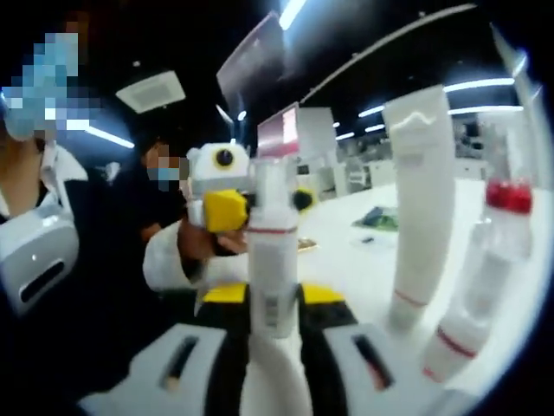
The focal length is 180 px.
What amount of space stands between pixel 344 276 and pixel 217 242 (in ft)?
0.574

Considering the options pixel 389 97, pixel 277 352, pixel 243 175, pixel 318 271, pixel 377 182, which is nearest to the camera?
pixel 277 352

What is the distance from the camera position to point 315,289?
0.318ft

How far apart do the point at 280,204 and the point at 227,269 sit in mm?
250

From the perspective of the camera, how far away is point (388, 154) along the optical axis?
4.004m

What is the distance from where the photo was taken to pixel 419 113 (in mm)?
75

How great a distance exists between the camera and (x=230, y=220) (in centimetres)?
10.0

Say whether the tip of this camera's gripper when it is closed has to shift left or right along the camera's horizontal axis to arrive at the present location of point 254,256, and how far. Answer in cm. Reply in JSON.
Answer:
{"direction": "left", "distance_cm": 2.3}

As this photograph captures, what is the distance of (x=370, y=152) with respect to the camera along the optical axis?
4.342 m

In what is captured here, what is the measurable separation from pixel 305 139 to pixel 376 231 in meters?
4.627

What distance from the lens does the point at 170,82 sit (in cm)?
182.4

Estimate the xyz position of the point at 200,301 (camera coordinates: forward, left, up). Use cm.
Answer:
(21.4, 10.6, -13.5)

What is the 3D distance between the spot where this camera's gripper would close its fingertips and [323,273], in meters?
0.133

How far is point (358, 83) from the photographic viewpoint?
3.194 m

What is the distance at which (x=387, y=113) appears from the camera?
0.343 ft

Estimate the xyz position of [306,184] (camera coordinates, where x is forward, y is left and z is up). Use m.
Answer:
(2.148, -0.371, 0.256)

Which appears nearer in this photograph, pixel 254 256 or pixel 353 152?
pixel 254 256

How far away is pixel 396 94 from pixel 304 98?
2.538 metres

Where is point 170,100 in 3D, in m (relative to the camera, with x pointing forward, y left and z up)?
(2.315, 1.776, 1.785)

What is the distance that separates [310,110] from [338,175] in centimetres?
212.7

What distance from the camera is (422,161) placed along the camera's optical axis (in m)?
0.083

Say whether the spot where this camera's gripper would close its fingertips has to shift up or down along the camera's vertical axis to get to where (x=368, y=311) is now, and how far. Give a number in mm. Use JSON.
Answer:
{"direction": "down", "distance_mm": 54}

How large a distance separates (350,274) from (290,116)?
71.2 cm

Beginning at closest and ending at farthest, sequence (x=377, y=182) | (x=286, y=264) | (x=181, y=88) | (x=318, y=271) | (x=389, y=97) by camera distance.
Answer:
(x=286, y=264) → (x=318, y=271) → (x=181, y=88) → (x=377, y=182) → (x=389, y=97)

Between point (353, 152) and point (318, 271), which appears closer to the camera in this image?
point (318, 271)

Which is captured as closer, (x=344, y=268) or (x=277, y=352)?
(x=277, y=352)

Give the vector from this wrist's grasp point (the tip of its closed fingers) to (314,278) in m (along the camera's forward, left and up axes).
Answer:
(0.106, -0.042, -0.046)
